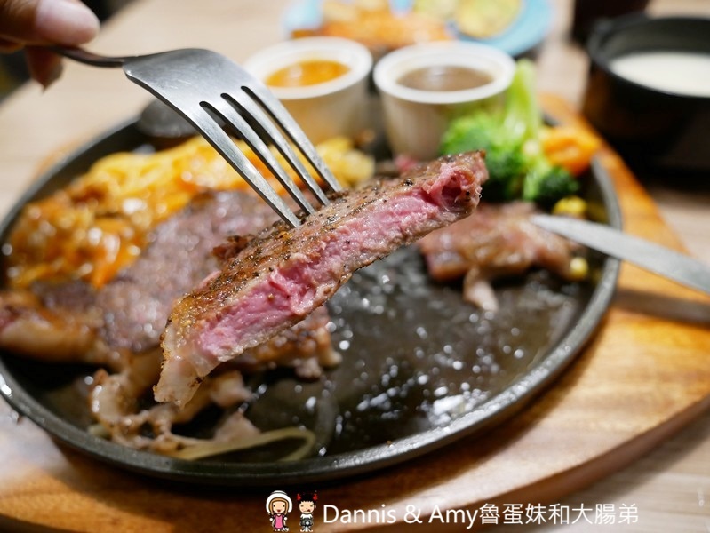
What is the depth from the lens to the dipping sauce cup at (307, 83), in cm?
28.3
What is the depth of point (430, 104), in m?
0.247
